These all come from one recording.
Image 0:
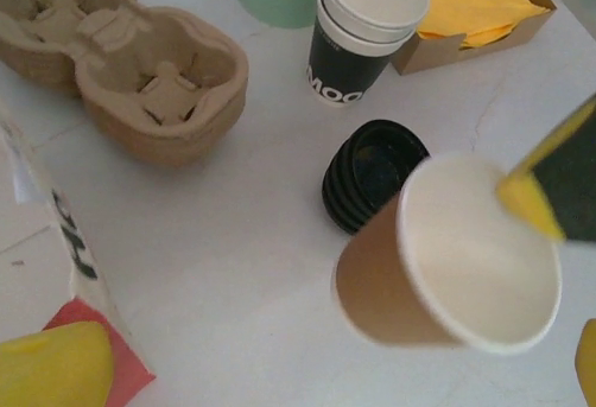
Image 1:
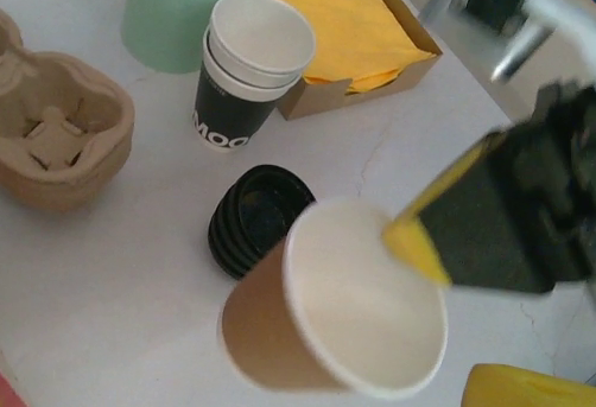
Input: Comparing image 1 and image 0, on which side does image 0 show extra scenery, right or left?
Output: left
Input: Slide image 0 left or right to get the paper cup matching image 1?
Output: left
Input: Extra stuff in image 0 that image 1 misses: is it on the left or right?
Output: left
